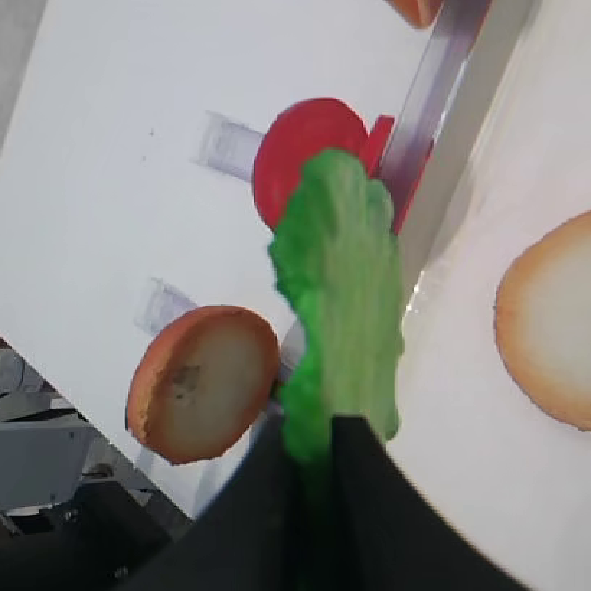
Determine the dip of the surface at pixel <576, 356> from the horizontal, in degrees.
0°.

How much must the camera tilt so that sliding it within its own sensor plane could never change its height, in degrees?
40°.

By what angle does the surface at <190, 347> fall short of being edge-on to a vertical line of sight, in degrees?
3°.

